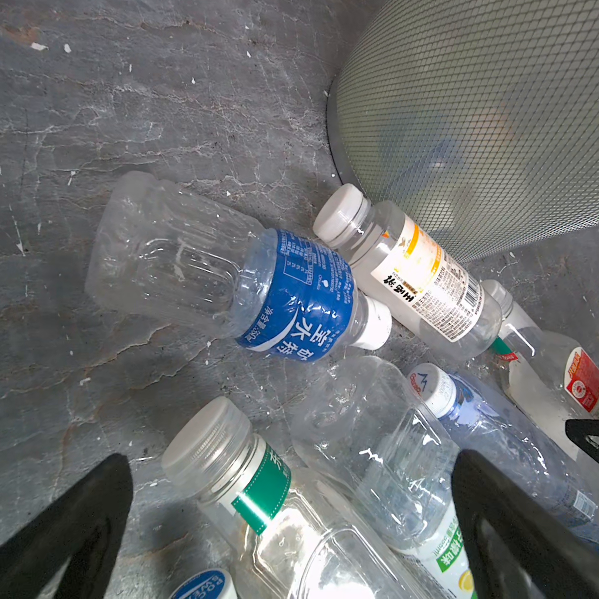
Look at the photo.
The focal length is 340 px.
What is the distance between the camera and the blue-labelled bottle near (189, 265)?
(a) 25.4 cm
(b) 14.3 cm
b
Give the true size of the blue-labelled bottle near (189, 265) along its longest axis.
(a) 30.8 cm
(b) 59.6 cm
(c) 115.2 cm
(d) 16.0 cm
d
